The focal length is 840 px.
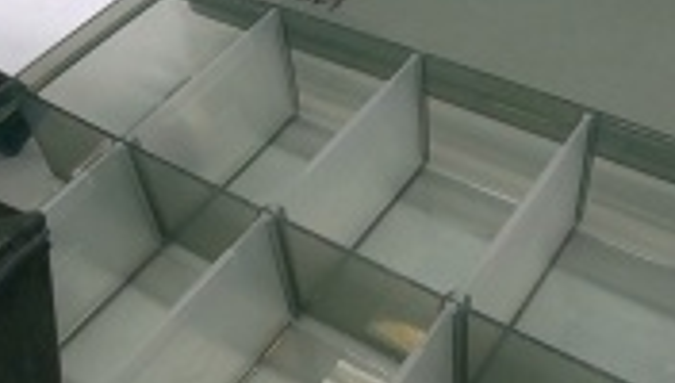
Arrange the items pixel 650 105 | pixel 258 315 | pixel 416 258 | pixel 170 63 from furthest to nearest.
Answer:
pixel 170 63 → pixel 650 105 → pixel 416 258 → pixel 258 315

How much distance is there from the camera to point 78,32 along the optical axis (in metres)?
0.248

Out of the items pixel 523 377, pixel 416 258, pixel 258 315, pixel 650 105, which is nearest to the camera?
pixel 523 377

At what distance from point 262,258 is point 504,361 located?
0.058 metres

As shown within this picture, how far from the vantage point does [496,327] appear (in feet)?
0.529

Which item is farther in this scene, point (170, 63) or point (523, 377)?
point (170, 63)

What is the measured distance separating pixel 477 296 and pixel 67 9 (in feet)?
0.752

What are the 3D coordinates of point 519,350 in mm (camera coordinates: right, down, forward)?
(35, 31, 162)

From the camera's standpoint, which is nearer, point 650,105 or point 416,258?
point 416,258

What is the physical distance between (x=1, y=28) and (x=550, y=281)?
0.236 m

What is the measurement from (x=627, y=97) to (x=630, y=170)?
0.206 ft

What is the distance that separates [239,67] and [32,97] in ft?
0.188

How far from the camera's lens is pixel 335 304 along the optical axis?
0.200 m

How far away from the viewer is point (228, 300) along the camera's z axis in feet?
0.610

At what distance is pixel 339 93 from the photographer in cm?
25.3

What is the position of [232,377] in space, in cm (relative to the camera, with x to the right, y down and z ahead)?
(-2.6, 4.5, 20.0)

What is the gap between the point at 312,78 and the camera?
0.255 meters

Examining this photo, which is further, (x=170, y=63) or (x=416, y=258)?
(x=170, y=63)

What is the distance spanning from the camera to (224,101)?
0.238 meters

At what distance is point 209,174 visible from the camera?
0.243 m

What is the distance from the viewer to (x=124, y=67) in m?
0.262

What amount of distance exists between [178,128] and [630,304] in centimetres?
12.6

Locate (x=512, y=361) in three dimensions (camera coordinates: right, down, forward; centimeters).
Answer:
(3.5, 3.4, 16.7)
